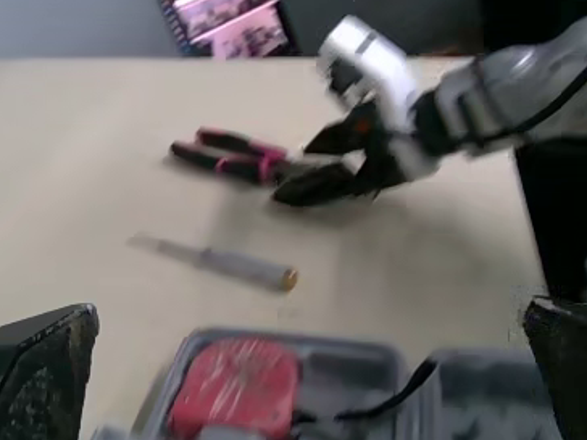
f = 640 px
The difference in camera distance, the surface at (374, 286) minus the surface at (279, 344), is 0.06 m.
From where the picture was taken, the surface at (329, 279) is about 0.41 m away.
Looking through the camera, the surface at (586, 134) is about 0.38 m away.
Comparing the surface at (199, 44) and the surface at (142, 395), the smaller distance from the camera belongs to the surface at (142, 395).
The surface at (191, 305) is at a depth of 0.39 m.
Measured in 3D, the distance from the surface at (142, 395) to the surface at (329, 279) is 0.14 m.
